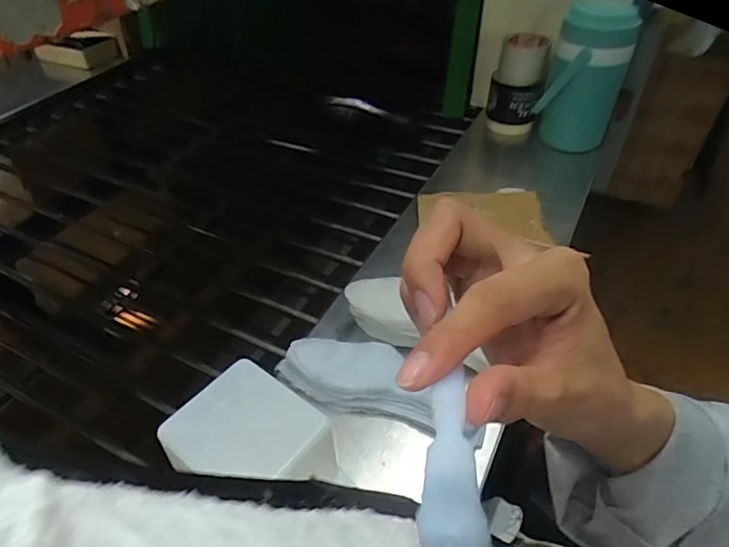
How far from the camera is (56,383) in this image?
3.258 ft

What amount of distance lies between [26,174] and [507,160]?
1017mm

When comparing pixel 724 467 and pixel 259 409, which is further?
pixel 259 409

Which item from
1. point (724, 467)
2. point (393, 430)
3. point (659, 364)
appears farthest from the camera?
point (659, 364)

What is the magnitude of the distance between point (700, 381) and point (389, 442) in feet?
4.83

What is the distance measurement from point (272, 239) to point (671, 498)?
1.01 metres

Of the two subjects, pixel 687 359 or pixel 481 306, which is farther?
pixel 687 359

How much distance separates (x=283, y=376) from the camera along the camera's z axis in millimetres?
550

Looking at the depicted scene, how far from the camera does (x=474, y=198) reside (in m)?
0.77

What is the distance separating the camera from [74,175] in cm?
112.9

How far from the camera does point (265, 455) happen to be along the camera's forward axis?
38.8 centimetres

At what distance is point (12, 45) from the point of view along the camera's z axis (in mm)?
267

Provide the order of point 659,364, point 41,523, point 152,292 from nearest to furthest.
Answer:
1. point 41,523
2. point 152,292
3. point 659,364

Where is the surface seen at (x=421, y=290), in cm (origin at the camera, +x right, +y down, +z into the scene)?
(2.2, 0.6, 19.7)

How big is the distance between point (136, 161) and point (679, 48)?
175.0cm

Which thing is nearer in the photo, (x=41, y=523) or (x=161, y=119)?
(x=41, y=523)

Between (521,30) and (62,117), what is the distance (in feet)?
3.36

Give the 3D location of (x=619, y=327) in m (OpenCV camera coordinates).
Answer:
(0.821, 0.173, 1.666)

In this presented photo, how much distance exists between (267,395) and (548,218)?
614 millimetres

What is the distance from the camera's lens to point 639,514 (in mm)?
285

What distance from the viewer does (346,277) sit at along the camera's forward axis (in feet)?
3.66

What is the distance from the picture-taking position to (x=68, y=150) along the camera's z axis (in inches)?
45.53

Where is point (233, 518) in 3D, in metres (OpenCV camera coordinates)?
(-0.030, 0.055, 0.114)
